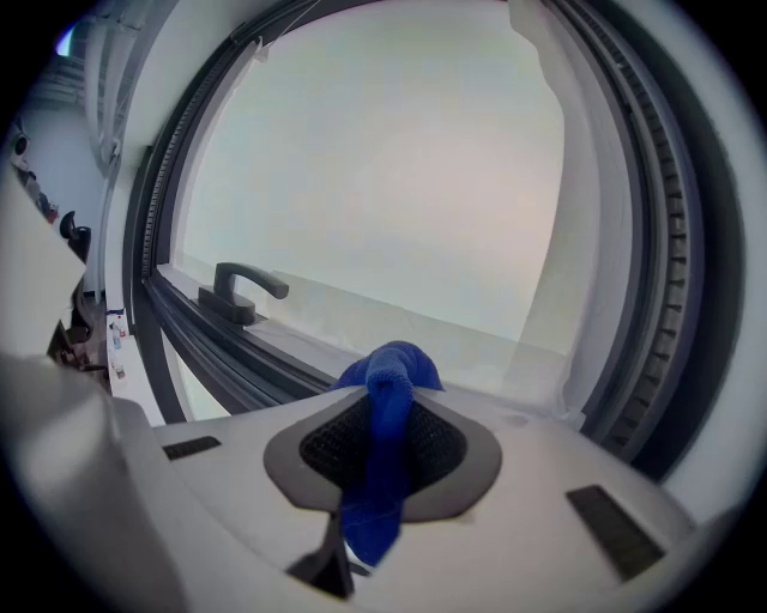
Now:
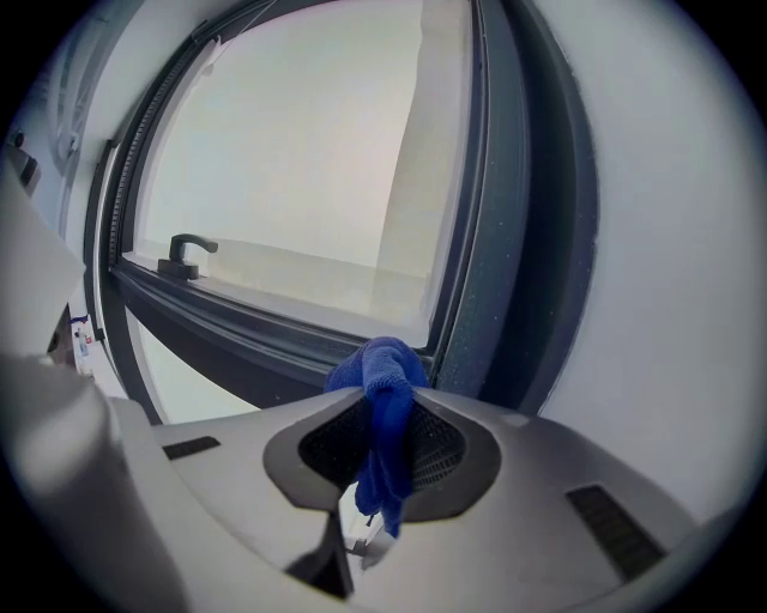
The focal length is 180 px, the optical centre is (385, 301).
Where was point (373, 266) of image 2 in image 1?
[515, 340]
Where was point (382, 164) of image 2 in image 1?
[531, 210]
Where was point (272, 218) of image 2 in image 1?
[375, 260]
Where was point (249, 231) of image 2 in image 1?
[337, 273]
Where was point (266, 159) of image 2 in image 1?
[358, 175]
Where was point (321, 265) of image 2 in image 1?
[448, 332]
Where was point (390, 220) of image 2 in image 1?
[540, 286]
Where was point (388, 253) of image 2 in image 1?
[534, 325]
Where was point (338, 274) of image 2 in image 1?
[470, 346]
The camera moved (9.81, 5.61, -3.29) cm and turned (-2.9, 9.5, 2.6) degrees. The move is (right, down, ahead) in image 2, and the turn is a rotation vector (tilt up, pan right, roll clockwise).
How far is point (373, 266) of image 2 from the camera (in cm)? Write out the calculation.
Same point in image 1: (515, 340)
Lens distortion: too large to triangulate
Depth ≈ 18.1 cm
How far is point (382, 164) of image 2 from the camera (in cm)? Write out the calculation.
Same point in image 1: (531, 210)
Lens distortion: too large to triangulate
Depth ≈ 16.2 cm
